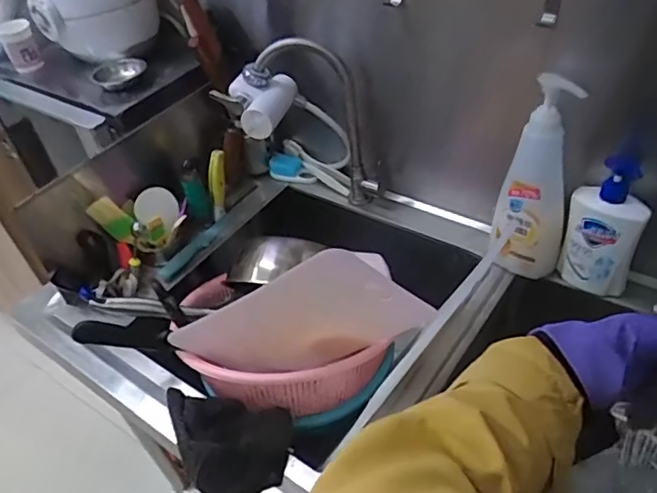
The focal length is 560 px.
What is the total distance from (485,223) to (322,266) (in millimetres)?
421

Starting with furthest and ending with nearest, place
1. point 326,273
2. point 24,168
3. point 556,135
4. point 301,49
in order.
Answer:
1. point 24,168
2. point 301,49
3. point 556,135
4. point 326,273

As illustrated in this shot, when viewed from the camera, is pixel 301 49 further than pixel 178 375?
Yes

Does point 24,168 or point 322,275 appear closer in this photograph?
point 322,275

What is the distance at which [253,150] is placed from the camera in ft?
3.59

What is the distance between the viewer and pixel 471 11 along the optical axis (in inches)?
32.58

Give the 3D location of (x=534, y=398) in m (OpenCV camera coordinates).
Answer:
(0.137, 0.102, 0.371)

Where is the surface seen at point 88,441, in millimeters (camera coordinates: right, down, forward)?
(-818, 664, 1898)

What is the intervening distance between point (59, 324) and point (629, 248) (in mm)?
818

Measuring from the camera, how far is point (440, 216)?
0.96m

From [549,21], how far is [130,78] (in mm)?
744

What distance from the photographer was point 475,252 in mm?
882

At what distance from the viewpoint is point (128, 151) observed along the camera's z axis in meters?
1.05

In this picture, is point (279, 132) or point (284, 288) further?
point (279, 132)

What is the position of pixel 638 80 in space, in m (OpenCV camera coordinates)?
(0.358, -0.191, 0.644)

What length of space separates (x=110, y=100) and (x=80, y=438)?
1.34m

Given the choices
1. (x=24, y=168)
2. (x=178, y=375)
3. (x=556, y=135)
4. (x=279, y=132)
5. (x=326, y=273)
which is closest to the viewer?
(x=326, y=273)

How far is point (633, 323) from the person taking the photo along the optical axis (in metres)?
0.46

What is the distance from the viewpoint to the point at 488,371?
400 mm

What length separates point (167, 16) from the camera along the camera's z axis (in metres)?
1.15

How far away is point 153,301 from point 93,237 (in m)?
0.17

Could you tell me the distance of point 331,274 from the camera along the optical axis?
603mm

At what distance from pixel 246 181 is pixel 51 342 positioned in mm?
461
